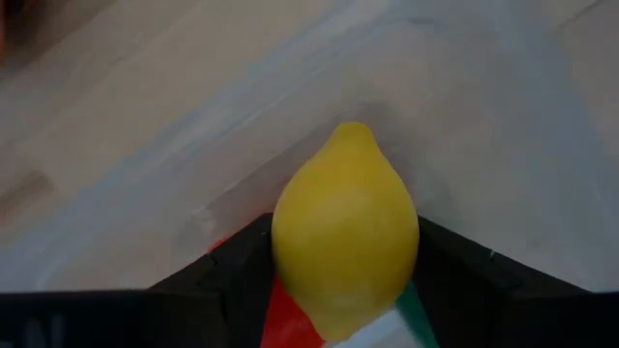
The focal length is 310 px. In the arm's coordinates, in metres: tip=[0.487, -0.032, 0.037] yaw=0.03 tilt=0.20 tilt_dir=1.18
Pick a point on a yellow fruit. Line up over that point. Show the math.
Yellow fruit: at (345, 227)
Going straight down, the gripper lands at: (340, 231)
Gap right in the image ≈ -0.004 m
Gap up in the image ≈ 0.011 m
Image right, in the arm's axes = (cos(yaw), sin(yaw)) = (cos(0.03), sin(0.03)) = (1.000, 0.030)
Image up, in the arm's axes = (-sin(yaw), cos(yaw)) = (-0.030, 1.000)
Move = gap right × image right + gap up × image up = -0.004 × (1.000, 0.030) + 0.011 × (-0.030, 1.000) = (-0.004, 0.011) m
Goal = tip + move = (0.487, -0.032) + (-0.004, 0.011) = (0.483, -0.021) m
Length of the move = √((-0.004)² + 0.011²) = 0.012 m
Lined up before the move (within 0.02 m)? 0.012 < 0.02, so yes
